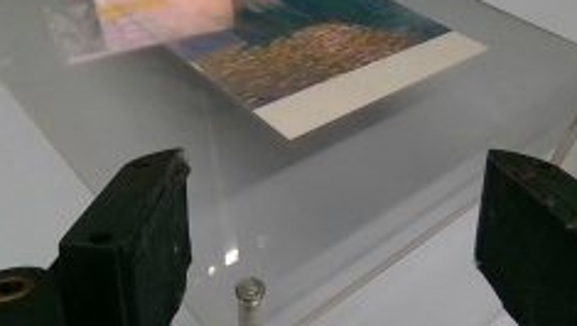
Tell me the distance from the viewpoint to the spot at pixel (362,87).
about 233mm

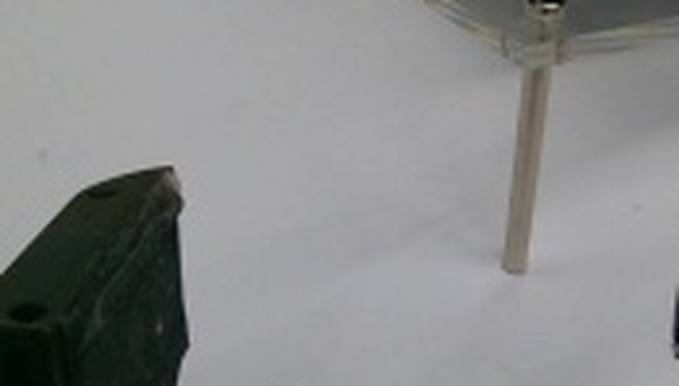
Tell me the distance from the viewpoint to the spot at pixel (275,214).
about 221mm

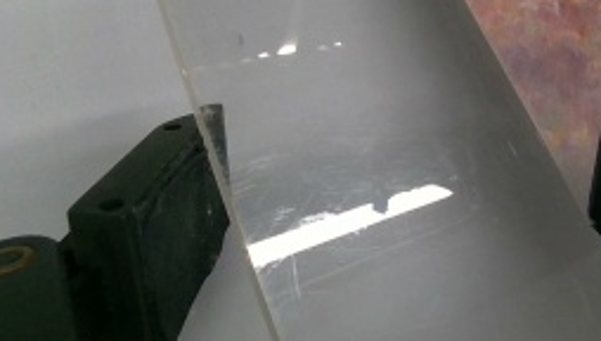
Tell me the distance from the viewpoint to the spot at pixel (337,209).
about 114mm

